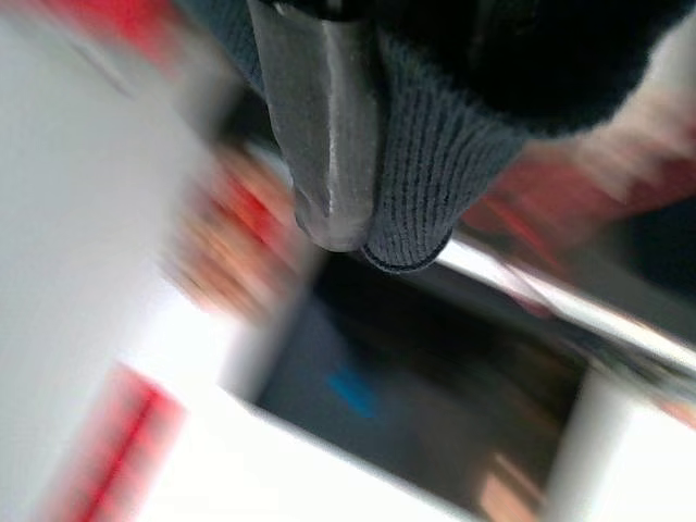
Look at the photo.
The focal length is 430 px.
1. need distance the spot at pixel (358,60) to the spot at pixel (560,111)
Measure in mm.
about 32 millimeters
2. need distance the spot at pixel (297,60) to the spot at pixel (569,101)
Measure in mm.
about 44 millimeters
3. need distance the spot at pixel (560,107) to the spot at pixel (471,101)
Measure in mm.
about 13 millimeters
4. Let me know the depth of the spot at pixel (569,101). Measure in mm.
about 65 millimeters
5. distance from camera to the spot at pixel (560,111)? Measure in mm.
about 64 millimeters
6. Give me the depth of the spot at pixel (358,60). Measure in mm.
about 69 millimeters
